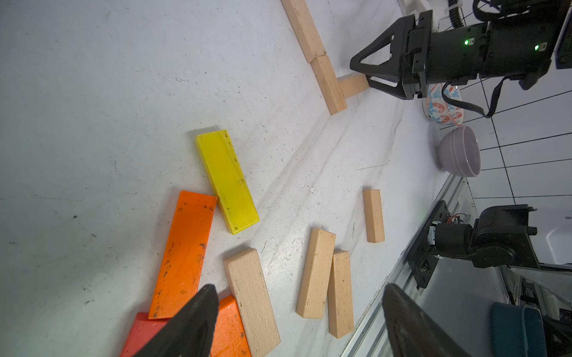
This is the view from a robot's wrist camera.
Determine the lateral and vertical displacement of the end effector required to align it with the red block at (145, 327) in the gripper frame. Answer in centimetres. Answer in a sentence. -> It's 10.4 cm left and 6.1 cm down in the gripper's frame.
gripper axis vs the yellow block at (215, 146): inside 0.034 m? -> No
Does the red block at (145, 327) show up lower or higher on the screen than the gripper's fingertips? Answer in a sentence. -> In the camera image, the red block at (145, 327) appears lower than the gripper's fingertips.
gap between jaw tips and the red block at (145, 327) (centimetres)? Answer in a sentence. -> Measured at the fingertips, my distance to the red block at (145, 327) is 12.2 cm.
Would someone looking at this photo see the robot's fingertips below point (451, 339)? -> No.
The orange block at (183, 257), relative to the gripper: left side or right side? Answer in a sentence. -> To grasp the orange block at (183, 257), the jaws have to slide left.
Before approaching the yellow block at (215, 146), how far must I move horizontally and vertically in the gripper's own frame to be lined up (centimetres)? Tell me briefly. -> Move the gripper 7.3 cm left and 3.1 cm up.
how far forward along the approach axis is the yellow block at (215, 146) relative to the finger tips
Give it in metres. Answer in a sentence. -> In the pointing direction, the distance still to close between the jaws and the yellow block at (215, 146) is 0.112 m.
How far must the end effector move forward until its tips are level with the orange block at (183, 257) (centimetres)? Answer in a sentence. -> Only counting the approach direction, the orange block at (183, 257) is forward of the fingertip plane by 5.2 cm.
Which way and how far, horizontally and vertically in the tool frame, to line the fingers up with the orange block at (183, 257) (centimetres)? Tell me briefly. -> You'd move 8.8 cm left and 3.4 cm down.
